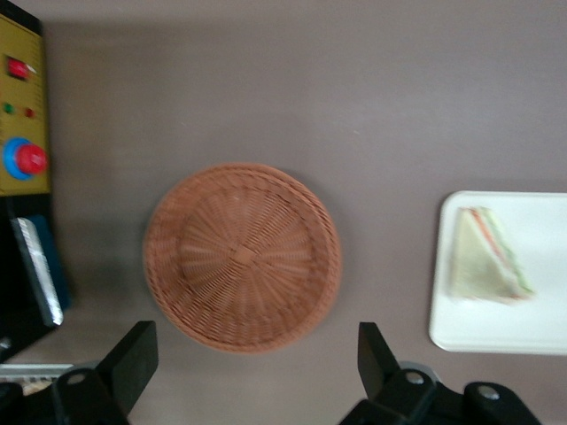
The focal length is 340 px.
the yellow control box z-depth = 46.7 cm
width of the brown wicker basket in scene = 29.1 cm
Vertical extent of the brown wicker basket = 6.0 cm
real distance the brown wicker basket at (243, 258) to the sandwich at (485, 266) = 38.9 cm
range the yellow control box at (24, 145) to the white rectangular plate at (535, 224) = 76.1 cm
